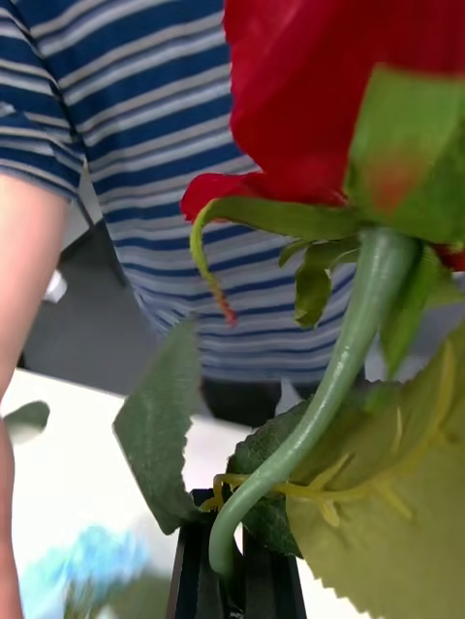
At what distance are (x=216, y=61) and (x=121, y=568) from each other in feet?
1.55

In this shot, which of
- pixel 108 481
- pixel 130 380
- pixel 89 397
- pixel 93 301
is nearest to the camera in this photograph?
pixel 108 481

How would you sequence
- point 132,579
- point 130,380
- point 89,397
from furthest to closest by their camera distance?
point 130,380, point 89,397, point 132,579

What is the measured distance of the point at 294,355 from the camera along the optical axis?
1.799 feet

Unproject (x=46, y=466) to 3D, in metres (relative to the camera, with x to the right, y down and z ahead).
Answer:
(-0.285, 0.246, 0.595)

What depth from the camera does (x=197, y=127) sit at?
0.33 metres

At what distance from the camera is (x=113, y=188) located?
15.30 inches

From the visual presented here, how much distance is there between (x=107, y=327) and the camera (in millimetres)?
2044

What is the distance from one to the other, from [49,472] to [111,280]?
1904 mm

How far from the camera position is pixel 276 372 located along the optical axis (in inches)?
23.31

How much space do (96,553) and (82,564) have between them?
14mm

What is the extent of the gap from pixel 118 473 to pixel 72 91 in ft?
1.61

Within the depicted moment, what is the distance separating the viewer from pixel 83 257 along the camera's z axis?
2.69 meters

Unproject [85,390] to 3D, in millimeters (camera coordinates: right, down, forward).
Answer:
(-261, 147, 700)

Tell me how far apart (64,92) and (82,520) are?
0.52 m

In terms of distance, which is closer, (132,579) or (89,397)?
(132,579)

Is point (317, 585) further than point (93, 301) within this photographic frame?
No

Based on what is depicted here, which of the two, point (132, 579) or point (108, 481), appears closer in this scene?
point (132, 579)

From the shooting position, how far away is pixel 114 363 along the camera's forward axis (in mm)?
1822

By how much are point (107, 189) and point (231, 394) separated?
1.461ft

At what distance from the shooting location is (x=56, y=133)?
33.3cm

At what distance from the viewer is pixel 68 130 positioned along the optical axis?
34.2 cm

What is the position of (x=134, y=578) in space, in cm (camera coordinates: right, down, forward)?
(-9.6, 27.8, 38.9)
